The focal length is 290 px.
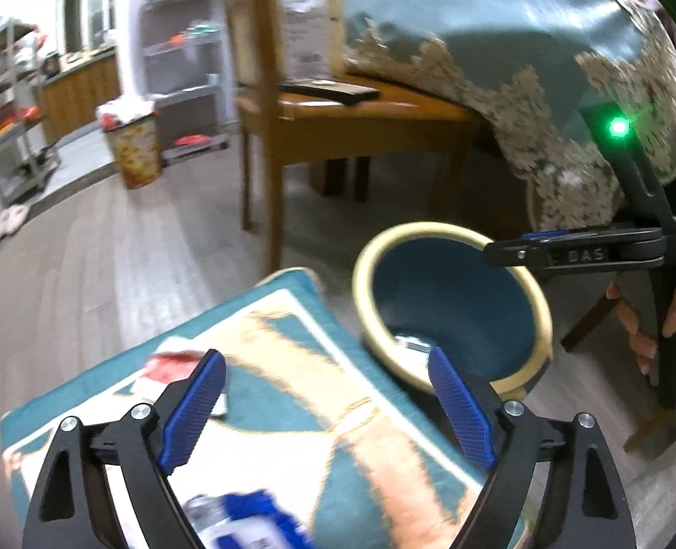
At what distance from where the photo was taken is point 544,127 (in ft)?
1.019

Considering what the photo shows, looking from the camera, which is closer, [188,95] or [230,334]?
[230,334]

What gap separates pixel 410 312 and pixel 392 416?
0.945 ft

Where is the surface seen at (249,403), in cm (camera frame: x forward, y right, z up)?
(24.3, -8.2, -12.1)

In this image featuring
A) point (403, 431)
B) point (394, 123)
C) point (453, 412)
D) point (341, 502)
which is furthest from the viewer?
point (394, 123)

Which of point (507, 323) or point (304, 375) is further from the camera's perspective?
point (507, 323)

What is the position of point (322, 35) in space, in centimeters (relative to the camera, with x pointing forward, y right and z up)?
(36.4, -2.3, 40.7)

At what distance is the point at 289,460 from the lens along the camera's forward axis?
0.689 ft

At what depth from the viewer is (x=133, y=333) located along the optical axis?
0.520 metres

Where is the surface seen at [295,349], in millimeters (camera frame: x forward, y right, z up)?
(284, -43, -77)

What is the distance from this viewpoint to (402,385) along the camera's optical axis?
0.269 m

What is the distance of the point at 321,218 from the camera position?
0.841m

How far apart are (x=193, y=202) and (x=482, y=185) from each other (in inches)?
46.55

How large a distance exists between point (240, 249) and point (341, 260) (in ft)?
0.878

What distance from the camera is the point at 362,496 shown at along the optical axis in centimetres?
18.9

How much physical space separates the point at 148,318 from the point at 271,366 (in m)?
0.463

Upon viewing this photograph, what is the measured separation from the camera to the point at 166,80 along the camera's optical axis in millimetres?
902

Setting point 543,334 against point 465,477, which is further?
point 543,334

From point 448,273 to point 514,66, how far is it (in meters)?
0.350

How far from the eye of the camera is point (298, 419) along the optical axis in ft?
0.777

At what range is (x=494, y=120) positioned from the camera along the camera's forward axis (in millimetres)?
374

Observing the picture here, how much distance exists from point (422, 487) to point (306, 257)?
0.597m

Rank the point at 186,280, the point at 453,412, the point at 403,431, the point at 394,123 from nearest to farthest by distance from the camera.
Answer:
the point at 453,412
the point at 403,431
the point at 394,123
the point at 186,280
